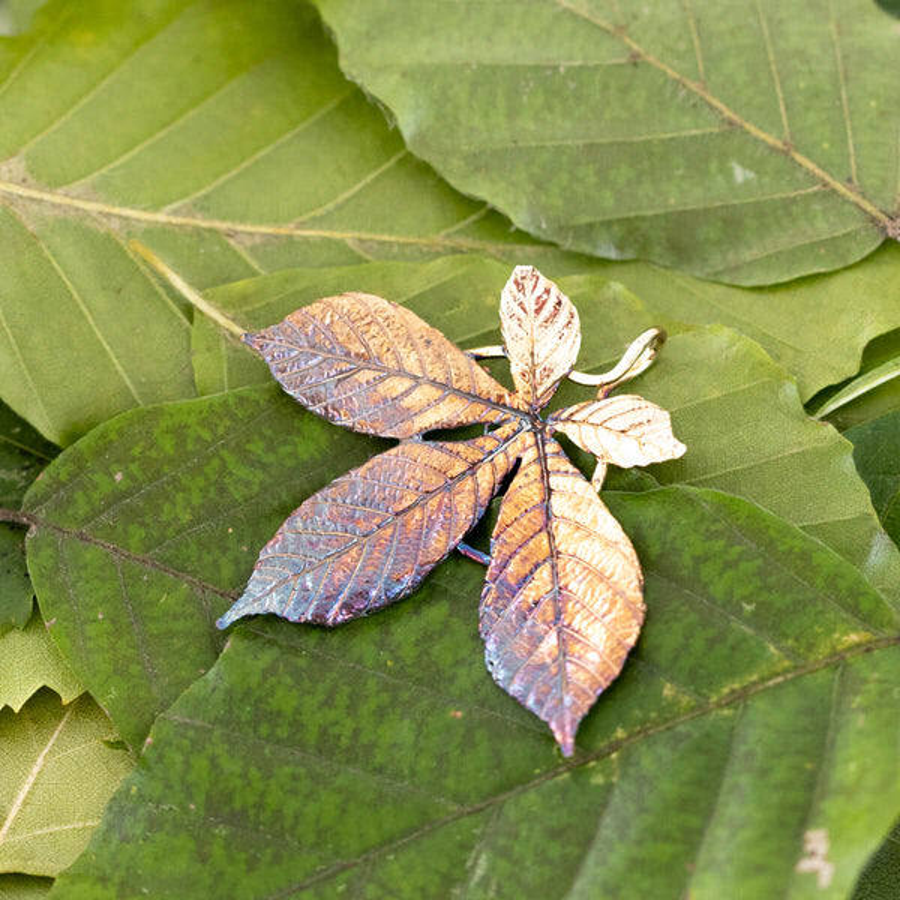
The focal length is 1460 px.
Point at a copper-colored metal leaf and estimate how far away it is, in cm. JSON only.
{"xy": [558, 591], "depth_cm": 14.1}
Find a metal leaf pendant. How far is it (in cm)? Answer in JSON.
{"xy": [453, 482], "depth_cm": 14.8}
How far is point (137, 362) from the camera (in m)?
0.17
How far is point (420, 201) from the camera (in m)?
0.18
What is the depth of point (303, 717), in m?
0.14
